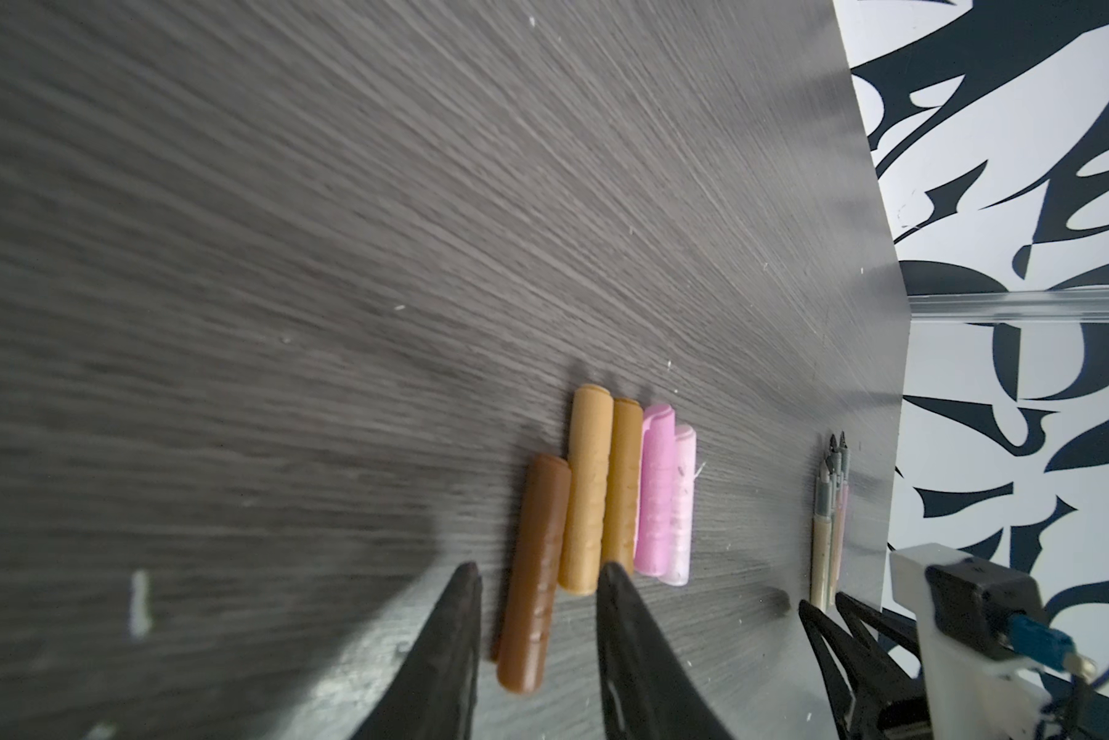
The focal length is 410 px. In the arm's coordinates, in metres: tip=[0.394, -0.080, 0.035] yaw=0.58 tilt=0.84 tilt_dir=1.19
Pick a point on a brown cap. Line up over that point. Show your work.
Brown cap: at (538, 512)
Where the gripper would land: (476, 556)
Offset right in the image ≈ 0.014 m
Offset up in the image ≈ 0.010 m
Image right, in the arm's axes = (cos(yaw), sin(yaw)) = (cos(0.58), sin(0.58)) = (0.836, 0.548)
Image up, in the arm's axes = (-sin(yaw), cos(yaw)) = (-0.548, 0.836)
Move = offset right · image right + offset up · image up = 0.014 · (0.836, 0.548) + 0.010 · (-0.548, 0.836) = (0.006, 0.016) m
Target = tip + move = (0.394, -0.080) + (0.006, 0.016) = (0.400, -0.064) m
Length of the move = √(0.006² + 0.016²) = 0.017 m
Lined up before the move (within 0.02 m)? 0.017 < 0.02, so yes
